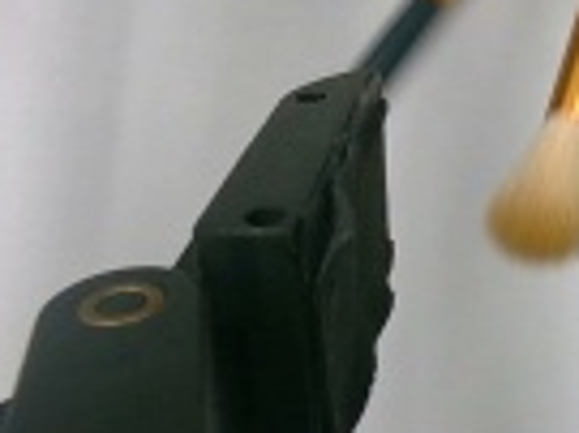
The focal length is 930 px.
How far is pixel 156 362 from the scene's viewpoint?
0.234ft

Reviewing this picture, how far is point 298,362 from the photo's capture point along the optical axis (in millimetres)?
81

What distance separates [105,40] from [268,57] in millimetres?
39

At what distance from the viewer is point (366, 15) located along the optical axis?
22.2 cm

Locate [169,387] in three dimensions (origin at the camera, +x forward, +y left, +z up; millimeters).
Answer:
(68, 8, -12)

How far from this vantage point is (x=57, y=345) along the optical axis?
0.076m

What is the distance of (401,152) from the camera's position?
0.703ft

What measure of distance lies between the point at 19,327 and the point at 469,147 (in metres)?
0.108

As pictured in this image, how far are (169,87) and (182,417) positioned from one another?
0.172 meters

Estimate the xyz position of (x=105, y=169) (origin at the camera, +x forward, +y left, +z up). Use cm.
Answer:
(23.0, 4.0, 1.1)

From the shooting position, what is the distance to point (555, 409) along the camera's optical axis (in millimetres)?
195

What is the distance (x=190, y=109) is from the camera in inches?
8.98

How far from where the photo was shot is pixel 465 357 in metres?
0.202

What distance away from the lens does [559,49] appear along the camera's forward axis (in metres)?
0.209

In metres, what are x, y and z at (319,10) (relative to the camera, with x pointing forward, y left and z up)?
(0.225, -0.008, 0.049)
